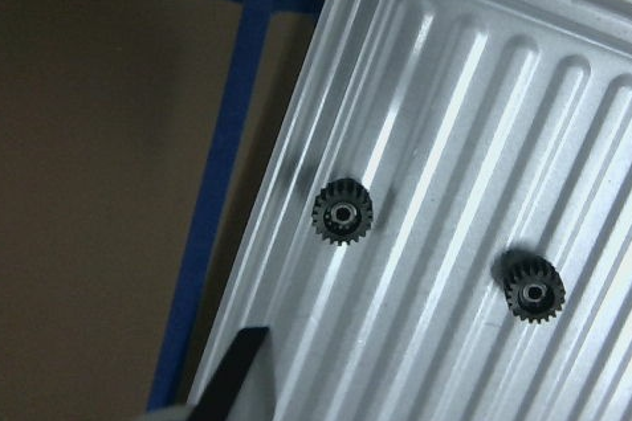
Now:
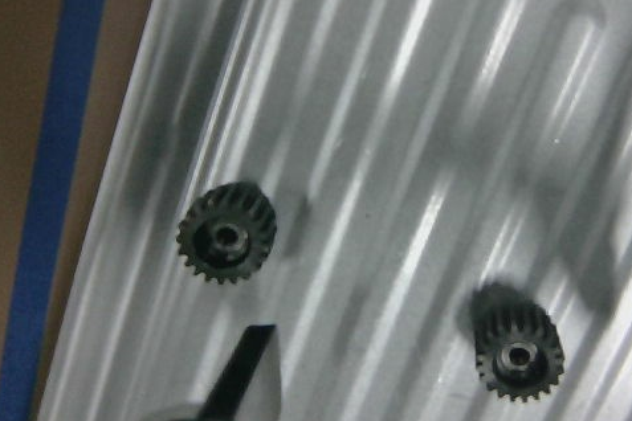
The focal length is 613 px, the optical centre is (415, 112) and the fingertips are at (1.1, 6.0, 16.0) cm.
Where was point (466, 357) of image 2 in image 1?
[497, 296]
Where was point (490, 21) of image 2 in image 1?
[517, 71]
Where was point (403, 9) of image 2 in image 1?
[459, 63]
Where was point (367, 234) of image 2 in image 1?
[432, 213]
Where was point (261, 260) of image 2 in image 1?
[366, 229]
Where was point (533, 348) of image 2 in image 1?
[544, 287]
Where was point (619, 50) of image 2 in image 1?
[600, 89]
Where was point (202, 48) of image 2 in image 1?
[329, 89]
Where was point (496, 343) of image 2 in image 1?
[520, 283]
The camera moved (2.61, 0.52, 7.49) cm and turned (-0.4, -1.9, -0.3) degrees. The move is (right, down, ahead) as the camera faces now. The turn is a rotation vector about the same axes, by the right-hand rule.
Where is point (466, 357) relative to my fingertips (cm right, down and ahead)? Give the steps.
In image 1: (497, 296)
Lens distortion: small
With the camera's turn undone = (497, 296) rotated by (0.4, 1.9, 0.3) degrees = (517, 293)
Shift in y = 293 - 357 = -64 px
Pixels from centre = 293 - 112 = 181 px
Depth = (focal length * move down - pixels from centre * move ahead) / shift = (613 * 0.52 - 181 * 7.49) / (-64) = (318.76 - 1355.69) / (-64) = -1036.93 / (-64) = 16.2 cm
Right of the camera = (x - centre x) * depth / focal length = (466 - 415) * 16.2 / 613 = 1.3 cm
Down from the camera = (y - centre y) * depth / focal length = (357 - 112) * 16.2 / 613 = 6.5 cm
From the fingertips = (right, down, depth) - fingertips = (1.3, 6.5, 16.2) - (1.1, 6.0, 16.0) = (0.2, 0.5, 0.2) cm
Between the fingers? yes
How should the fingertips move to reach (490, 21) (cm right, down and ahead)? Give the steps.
In image 1: (517, 71)
Lens distortion: small
With the camera's turn undone = (517, 71) rotated by (0.4, 1.9, 0.3) degrees = (538, 67)
Shift in x = 538 - 490 = 48 px
Pixels from centre = 538 - 415 = 123 px
Depth = (focal length * move right - pixels from centre * move ahead) / shift = (613 * 2.61 - 123 * 7.49) / 48 = (1599.93 - 921.27) / 48 = 678.66 / 48 = 14.1 cm
Right of the camera = (x - centre x) * depth / focal length = (490 - 415) * 14.1 / 613 = 1.7 cm
Down from the camera = (y - centre y) * depth / focal length = (21 - 112) * 14.1 / 613 = -2.1 cm
From the fingertips = (right, down, depth) - fingertips = (1.7, -2.1, 14.1) - (1.1, 6.0, 16.0) = (0.6, -8.1, -1.9) cm
Between the fingers? no
